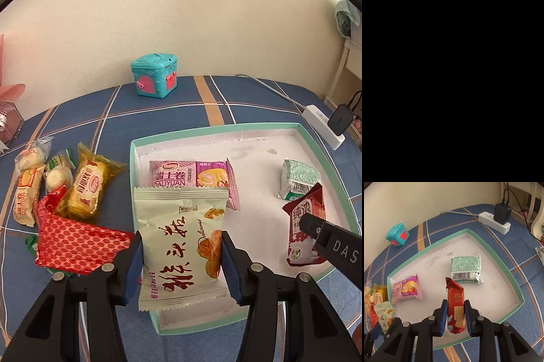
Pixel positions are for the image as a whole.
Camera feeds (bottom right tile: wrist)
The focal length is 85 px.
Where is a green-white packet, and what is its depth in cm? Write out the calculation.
Pixel: (465, 267)
Endpoints: (450, 272), (481, 269)
Size in the image = √((481 - 450)² + (272 - 269)²) = 31 px
Actual size ≈ 6.3 cm
Depth = focal length × actual size / size in the image = 85 × 6.3 / 31 = 17.3 cm
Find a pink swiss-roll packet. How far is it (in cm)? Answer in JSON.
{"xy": [407, 289], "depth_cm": 17.0}
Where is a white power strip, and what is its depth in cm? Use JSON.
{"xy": [493, 222], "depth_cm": 21.2}
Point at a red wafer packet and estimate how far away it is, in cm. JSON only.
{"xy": [455, 306], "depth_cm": 10.8}
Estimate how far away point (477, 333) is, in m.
0.06
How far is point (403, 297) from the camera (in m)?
0.18
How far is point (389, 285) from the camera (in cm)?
20.9
